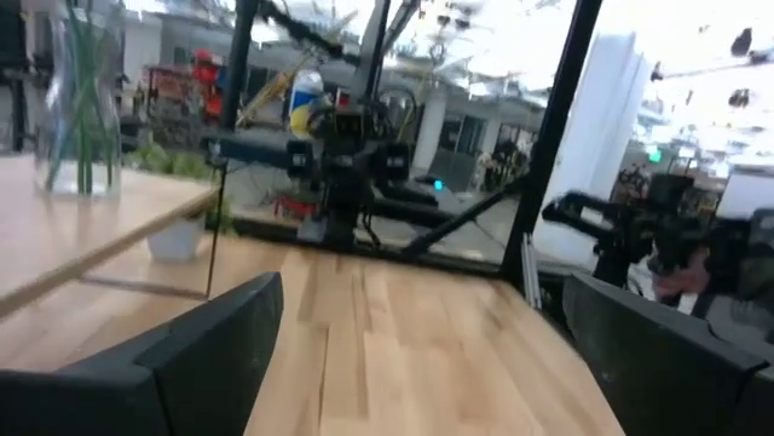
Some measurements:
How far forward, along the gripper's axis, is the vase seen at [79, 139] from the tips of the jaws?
8.9in
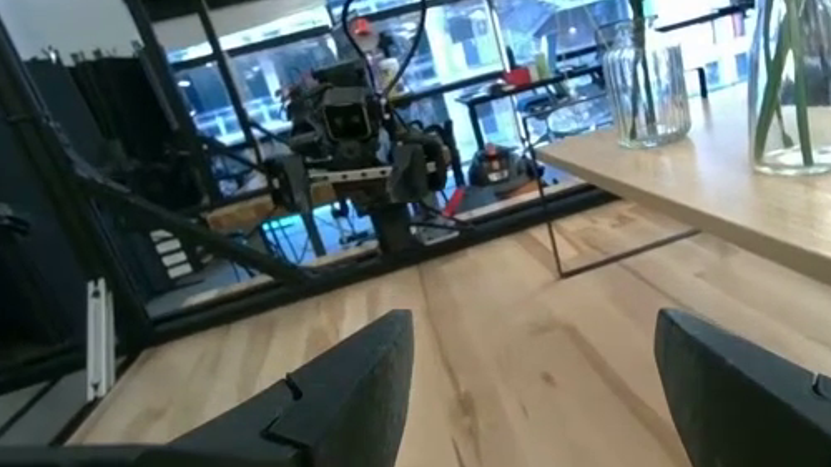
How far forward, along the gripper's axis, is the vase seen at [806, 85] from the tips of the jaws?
7.5in
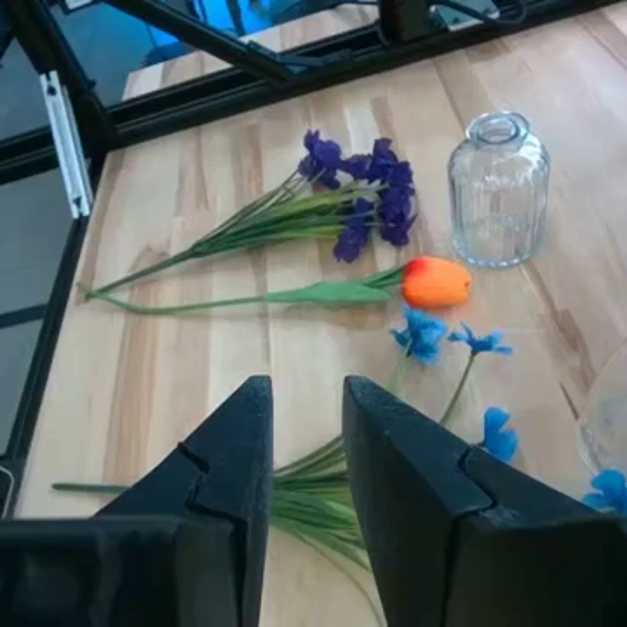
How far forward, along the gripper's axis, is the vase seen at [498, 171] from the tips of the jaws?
9.9in
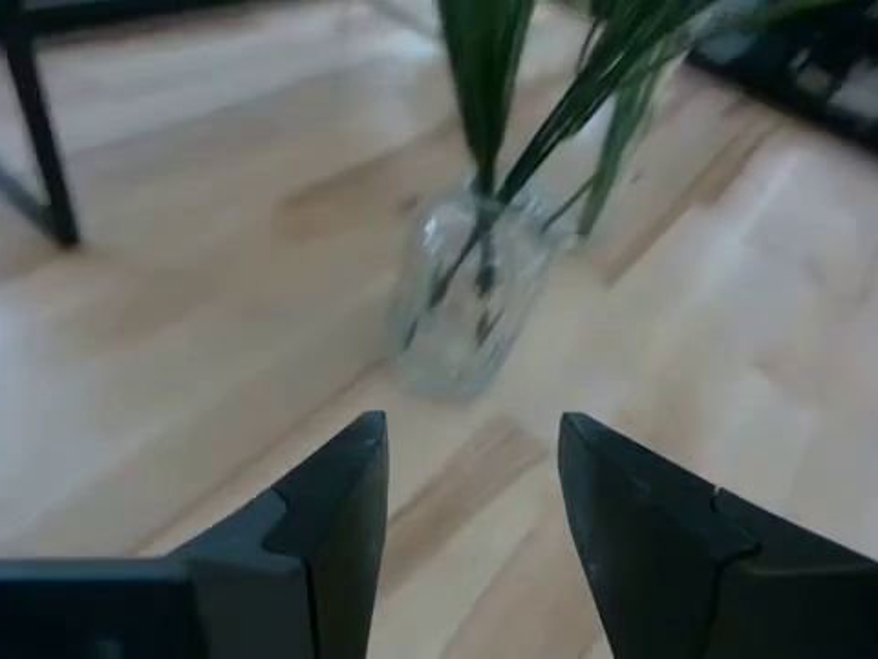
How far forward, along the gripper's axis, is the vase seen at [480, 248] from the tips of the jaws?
5.0in
